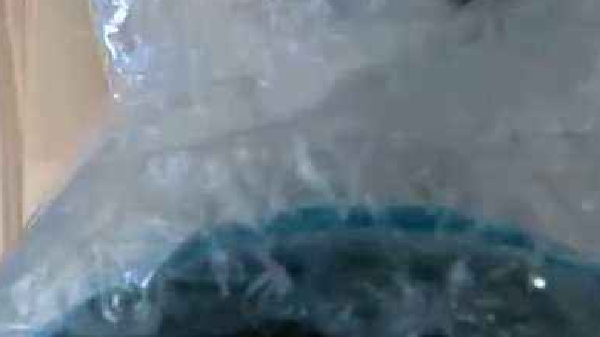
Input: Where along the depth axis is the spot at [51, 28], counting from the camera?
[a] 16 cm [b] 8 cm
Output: a
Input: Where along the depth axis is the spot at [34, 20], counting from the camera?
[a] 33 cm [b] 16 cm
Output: b
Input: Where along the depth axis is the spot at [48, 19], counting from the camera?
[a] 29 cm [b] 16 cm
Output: b
